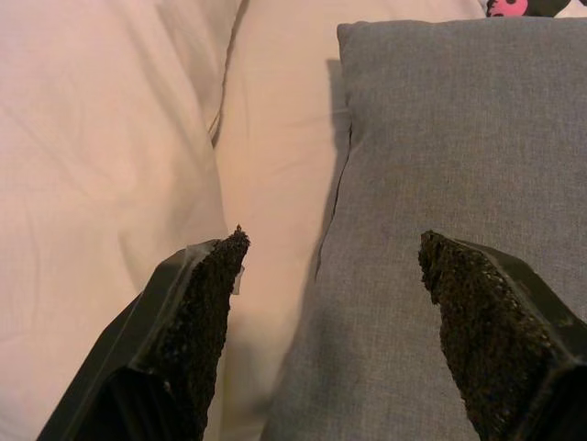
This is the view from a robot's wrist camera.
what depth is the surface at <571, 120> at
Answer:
roughly 23.5 centimetres
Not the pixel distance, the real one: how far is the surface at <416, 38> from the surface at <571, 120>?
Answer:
roughly 13.9 centimetres
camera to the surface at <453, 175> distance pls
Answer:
roughly 23.1 centimetres
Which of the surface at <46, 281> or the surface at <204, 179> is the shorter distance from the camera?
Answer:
the surface at <46, 281>
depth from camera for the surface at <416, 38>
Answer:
roughly 31.4 centimetres
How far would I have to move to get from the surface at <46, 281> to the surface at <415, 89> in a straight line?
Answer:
roughly 26.3 centimetres
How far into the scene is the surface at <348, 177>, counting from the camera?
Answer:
roughly 29.1 centimetres
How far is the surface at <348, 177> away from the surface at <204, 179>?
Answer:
roughly 10.9 centimetres
